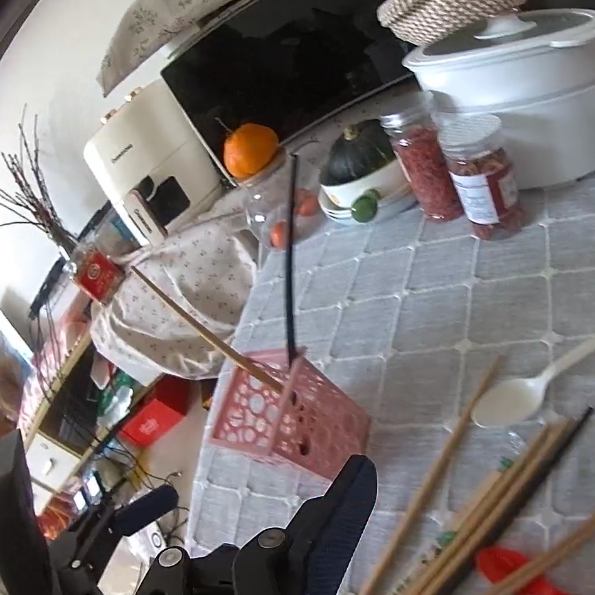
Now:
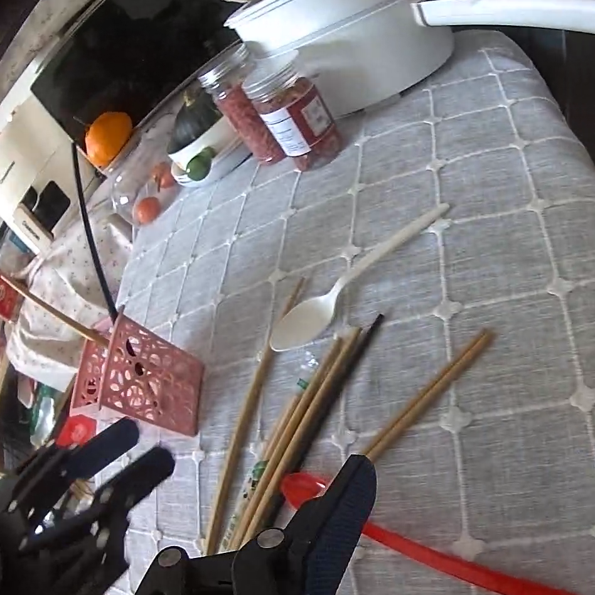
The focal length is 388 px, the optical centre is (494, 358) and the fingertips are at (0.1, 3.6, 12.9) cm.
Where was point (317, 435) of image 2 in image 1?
[518, 513]
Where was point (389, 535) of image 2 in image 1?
out of view
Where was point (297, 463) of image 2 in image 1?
[493, 537]
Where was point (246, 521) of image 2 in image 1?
[421, 586]
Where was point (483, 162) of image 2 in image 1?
out of view
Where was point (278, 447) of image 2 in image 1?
[473, 519]
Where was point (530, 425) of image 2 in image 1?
out of view
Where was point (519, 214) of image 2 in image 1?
out of view
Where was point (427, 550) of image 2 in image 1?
out of view
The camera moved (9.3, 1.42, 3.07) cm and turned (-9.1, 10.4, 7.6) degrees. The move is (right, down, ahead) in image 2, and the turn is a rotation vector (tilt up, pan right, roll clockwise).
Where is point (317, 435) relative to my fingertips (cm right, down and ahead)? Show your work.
Match in image 1: (518, 513)
Lens distortion: too large to triangulate
Depth by eye ≈ 22.1 cm
Right of the camera ≈ -11.1 cm
Down from the camera ≈ 4.8 cm
Offset = (right, down, depth) − fingertips = (-11.1, 4.8, 22.1) − (0.1, 3.6, 12.9) = (-11.2, 1.2, 9.2) cm
Between the fingers? no
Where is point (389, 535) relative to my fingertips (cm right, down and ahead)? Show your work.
Match in image 1: out of view, so can't triangulate
Depth by eye ≈ 18.5 cm
Right of the camera ≈ -5.6 cm
Down from the camera ≈ 9.3 cm
Offset = (right, down, depth) − fingertips = (-5.6, 9.3, 18.5) − (0.1, 3.6, 12.9) = (-5.7, 5.7, 5.6) cm
Between the fingers? no
